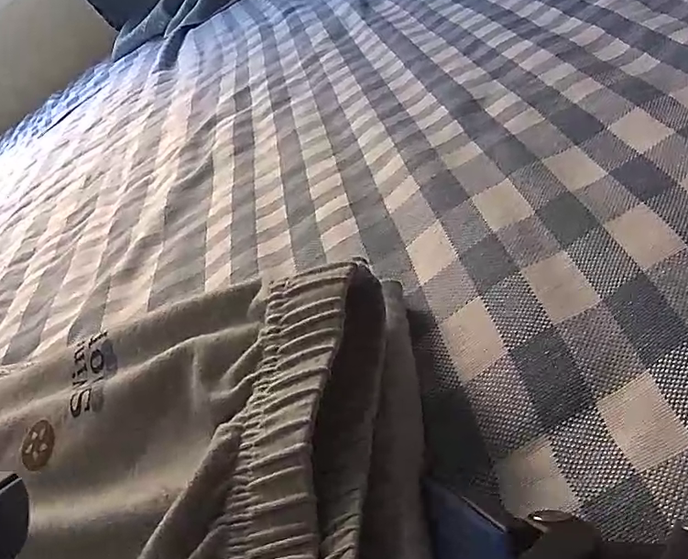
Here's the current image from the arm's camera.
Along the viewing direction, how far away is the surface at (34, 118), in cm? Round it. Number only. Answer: 126
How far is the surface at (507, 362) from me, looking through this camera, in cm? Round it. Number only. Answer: 18
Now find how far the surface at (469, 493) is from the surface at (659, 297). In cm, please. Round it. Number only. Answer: 7
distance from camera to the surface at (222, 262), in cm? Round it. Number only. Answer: 32
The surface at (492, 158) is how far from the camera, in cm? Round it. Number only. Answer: 26
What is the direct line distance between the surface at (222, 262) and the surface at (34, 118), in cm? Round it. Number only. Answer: 115
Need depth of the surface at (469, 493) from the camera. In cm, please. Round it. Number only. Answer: 15
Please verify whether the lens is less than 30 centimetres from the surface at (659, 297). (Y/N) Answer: Y
